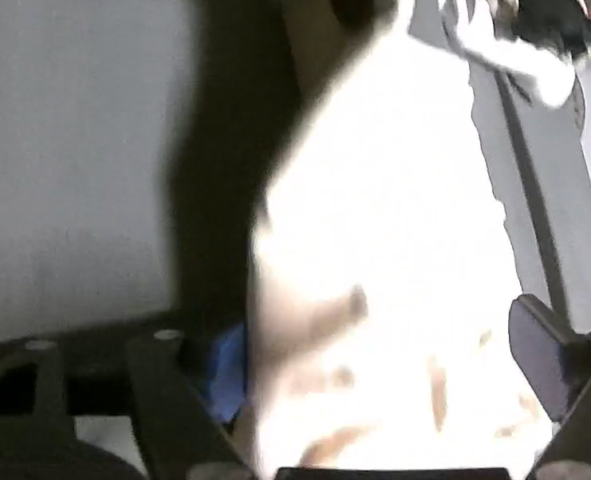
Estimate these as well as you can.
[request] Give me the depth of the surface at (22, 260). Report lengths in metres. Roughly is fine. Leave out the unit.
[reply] 0.12
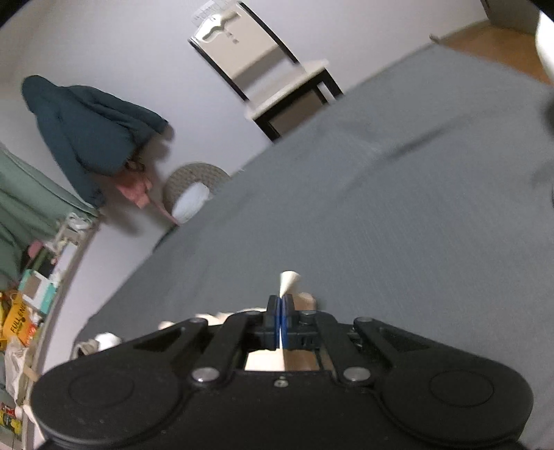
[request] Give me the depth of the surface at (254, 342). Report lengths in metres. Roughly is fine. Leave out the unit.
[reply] 0.09
